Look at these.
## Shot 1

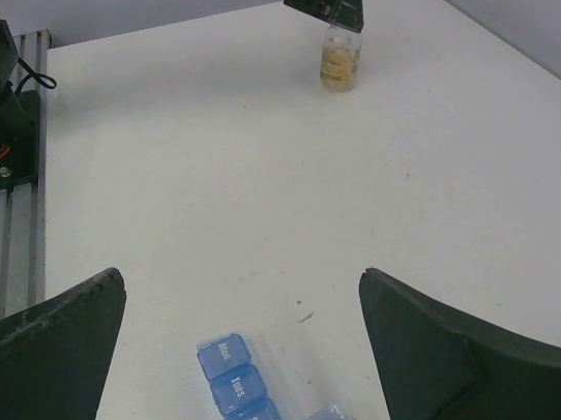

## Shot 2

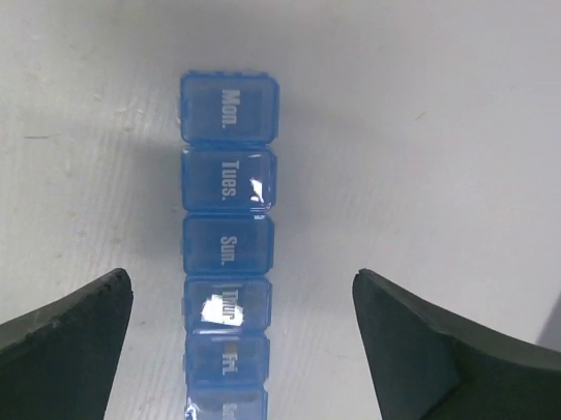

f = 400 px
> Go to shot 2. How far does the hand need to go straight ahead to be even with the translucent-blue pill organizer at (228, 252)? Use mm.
Around 24 mm to go.
